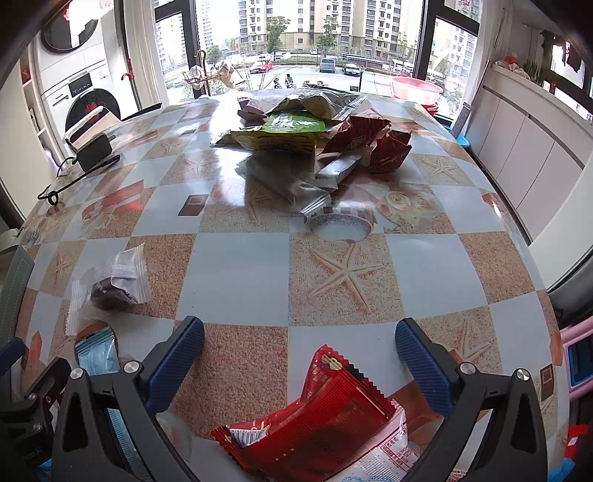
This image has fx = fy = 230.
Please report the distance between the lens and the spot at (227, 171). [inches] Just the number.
8.2

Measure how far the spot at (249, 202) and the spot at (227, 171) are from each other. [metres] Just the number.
0.056

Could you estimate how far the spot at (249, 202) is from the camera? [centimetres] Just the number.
17.9

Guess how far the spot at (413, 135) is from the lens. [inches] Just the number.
10.6

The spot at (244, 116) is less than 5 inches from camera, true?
no

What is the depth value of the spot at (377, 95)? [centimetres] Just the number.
37.8

